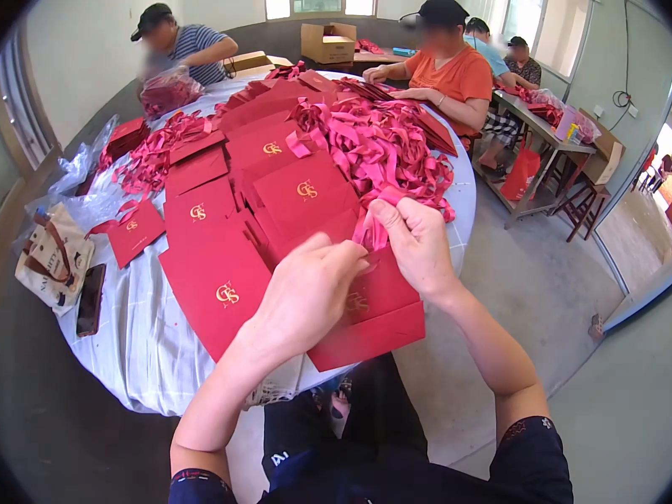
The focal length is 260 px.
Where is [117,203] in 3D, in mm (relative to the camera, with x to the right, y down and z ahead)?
(-580, -130, 494)

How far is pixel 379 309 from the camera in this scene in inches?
10.45

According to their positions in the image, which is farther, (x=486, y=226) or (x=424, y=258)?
(x=486, y=226)

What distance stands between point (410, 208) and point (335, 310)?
11.4 cm

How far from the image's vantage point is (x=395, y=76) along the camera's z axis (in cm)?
97.5

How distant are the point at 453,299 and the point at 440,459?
1085 millimetres

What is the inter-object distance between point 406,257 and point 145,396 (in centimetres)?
41.8

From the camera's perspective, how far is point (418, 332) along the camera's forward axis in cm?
28.4

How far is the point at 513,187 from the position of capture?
1408mm

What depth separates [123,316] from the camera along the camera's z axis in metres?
0.335

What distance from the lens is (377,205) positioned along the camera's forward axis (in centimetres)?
23.6

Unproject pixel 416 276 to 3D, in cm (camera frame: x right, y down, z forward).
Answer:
(7.1, 2.2, 22.3)

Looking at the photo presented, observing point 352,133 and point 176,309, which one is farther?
point 352,133

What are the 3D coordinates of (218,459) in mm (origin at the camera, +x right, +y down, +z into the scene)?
(-152, 262, 224)

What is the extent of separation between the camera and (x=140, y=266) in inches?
15.83

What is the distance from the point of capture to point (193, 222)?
0.399 meters

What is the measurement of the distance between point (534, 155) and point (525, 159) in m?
0.154

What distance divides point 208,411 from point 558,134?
67.00 inches

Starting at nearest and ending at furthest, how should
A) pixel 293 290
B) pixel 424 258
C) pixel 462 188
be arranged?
pixel 293 290, pixel 424 258, pixel 462 188

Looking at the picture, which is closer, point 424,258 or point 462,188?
point 424,258

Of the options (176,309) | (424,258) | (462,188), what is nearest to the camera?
(424,258)

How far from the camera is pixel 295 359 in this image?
311 mm

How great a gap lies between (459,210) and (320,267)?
1.313ft
